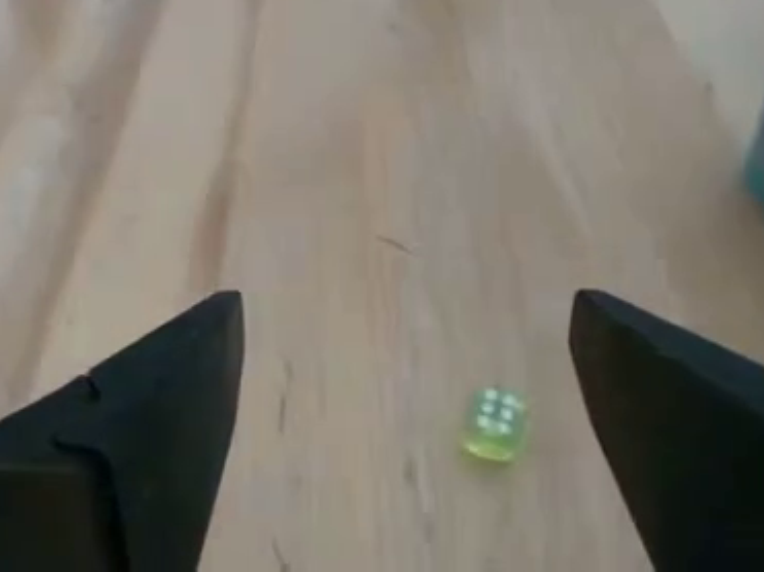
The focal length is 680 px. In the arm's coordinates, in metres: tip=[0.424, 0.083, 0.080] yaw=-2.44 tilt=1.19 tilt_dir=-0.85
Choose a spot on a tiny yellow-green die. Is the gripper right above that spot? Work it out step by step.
Tiny yellow-green die: pixel (495, 424)
Where the gripper would land: (402, 523)
Offset right in the image ≈ 0.025 m
Offset up in the image ≈ 0.022 m
Image right, in the arm's axes = (cos(yaw), sin(yaw)) = (cos(-2.44), sin(-2.44)) = (-0.764, -0.645)
Image up, in the arm's axes = (-sin(yaw), cos(yaw)) = (0.645, -0.764)
Move = offset right · image right + offset up · image up = 0.025 · (-0.764, -0.645) + 0.022 · (0.645, -0.764) = (-0.005, -0.033) m
Goal = tip + move = (0.424, 0.083) + (-0.005, -0.033) = (0.419, 0.050) m
Distance to move = √((-0.005)² + (-0.033)²) = 0.033 m
Lined up (within 0.02 m)? 0.033 ≥ 0.02, so no
